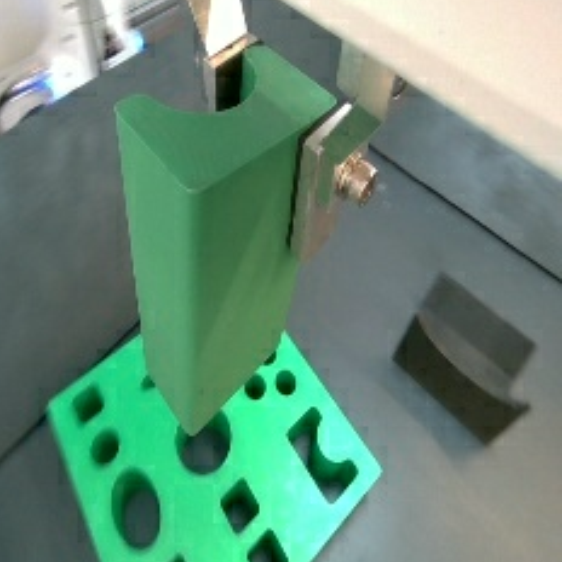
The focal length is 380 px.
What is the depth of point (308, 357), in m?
0.46
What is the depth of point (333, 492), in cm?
37.8
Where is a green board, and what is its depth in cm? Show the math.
Position in the image: (279, 471)
Edge pixels: (67, 461), (372, 456)
Size in pixels = √((372 - 67)² + (461 - 456)²) = 305 px
Physical size ≈ 28.1 cm
Depth = focal length · physical size / size in pixels = 380 · 28.1 / 305 = 35.0 cm
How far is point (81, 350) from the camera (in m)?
0.42
